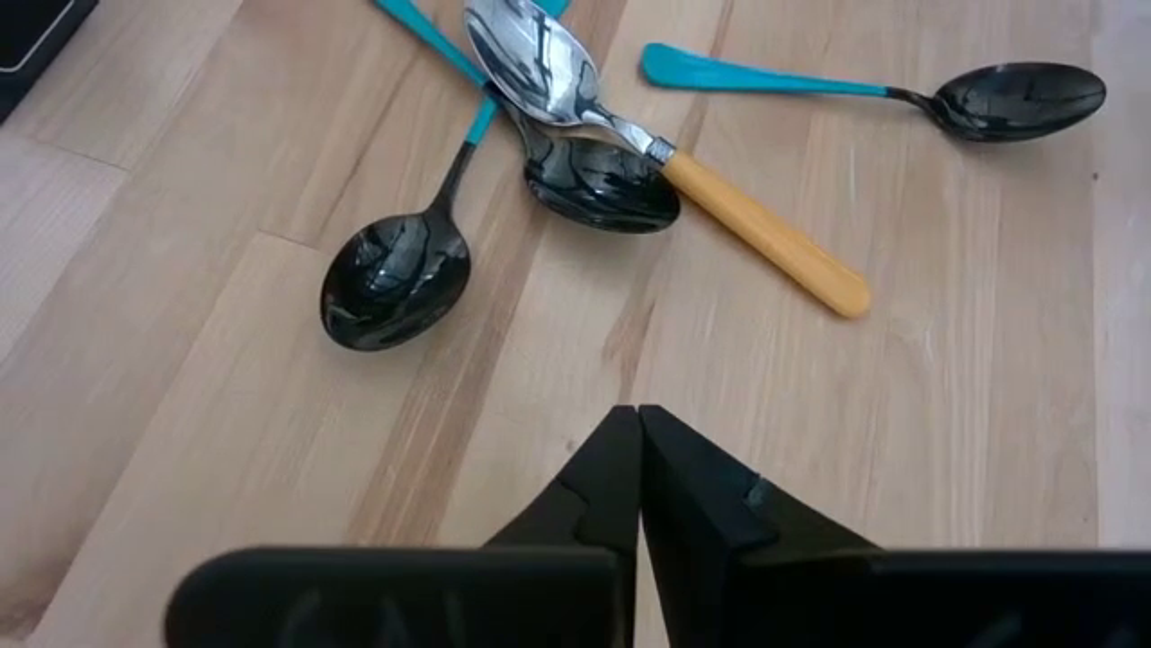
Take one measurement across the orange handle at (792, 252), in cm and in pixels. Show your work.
Real span ≈ 9.5 cm
Edge pixels: (669, 162), (868, 308)
Apparent span = √((868 - 669)² + (308 - 162)²) = 247 px
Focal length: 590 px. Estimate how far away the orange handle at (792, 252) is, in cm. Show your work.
Distance = focal length · real span / apparent span = 590 · 9.5 / 247 = 22.7 cm
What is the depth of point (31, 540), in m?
0.16
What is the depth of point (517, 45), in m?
0.21
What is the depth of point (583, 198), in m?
0.20
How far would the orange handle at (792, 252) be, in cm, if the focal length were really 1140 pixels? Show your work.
Distance = focal length · real span / apparent span = 1140 · 9.5 / 247 = 43.8 cm
